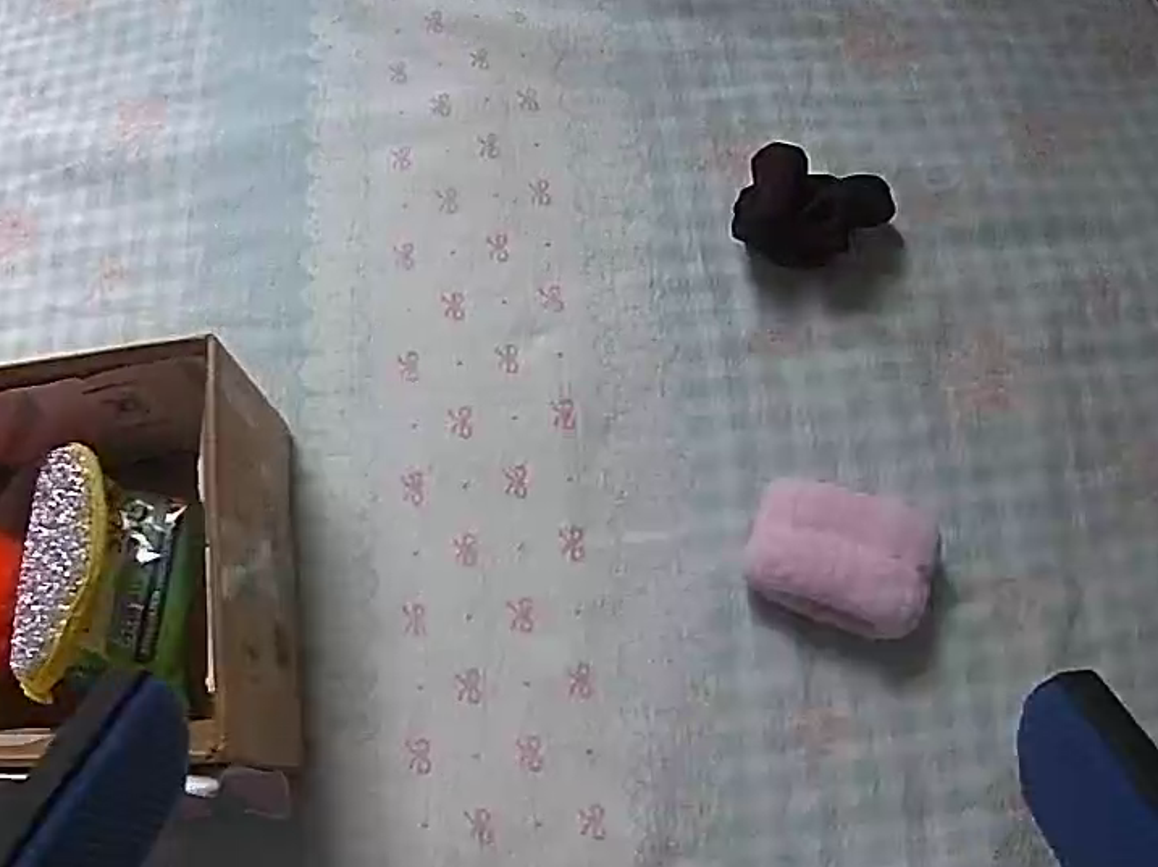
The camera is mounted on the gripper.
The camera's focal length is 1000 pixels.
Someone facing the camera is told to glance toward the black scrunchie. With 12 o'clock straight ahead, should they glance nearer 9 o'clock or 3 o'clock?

9 o'clock

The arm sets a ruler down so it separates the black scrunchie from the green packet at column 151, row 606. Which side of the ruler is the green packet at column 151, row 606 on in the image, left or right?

Left

